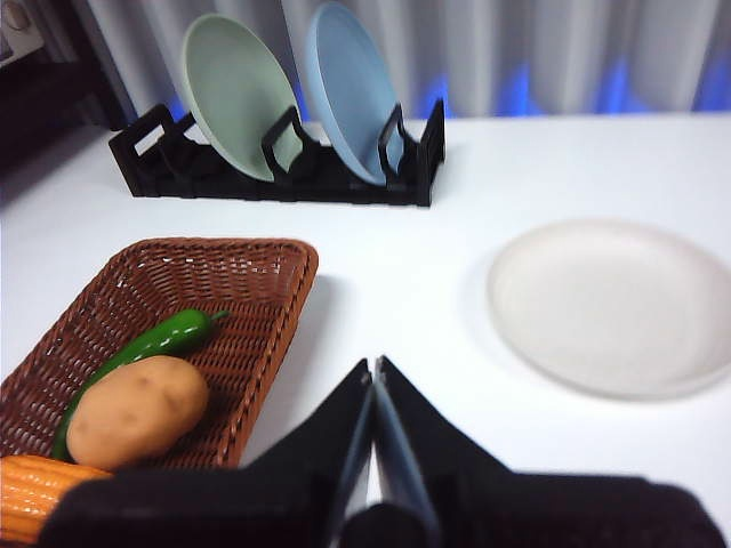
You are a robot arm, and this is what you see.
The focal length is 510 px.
Input: At what distance from the camera does the corn @ 34,497 appear? I need it in centimetres. Just the number.
Output: 28.6
Input: closer to camera: point 330,361 or point 611,90?
Output: point 330,361
Input: Where along the depth axis is point 344,446, counting from the camera? I need it in centimetres. Just the number.
Output: 8.5
Input: Give the depth of point 708,145 relative to the camera. I need it in centimetres. Just the number.
Output: 63.3
Input: Estimate depth: point 77,130. I need it in centimetres. Just the number.
Output: 91.3
Input: Between point 77,130 and point 708,145, what's the distance? I need it in centimetres. Just the number.
Output: 97.9
Input: Q: distance between the corn @ 34,497 and point 330,361? I need it in centimetres. Just the number.
Output: 22.0
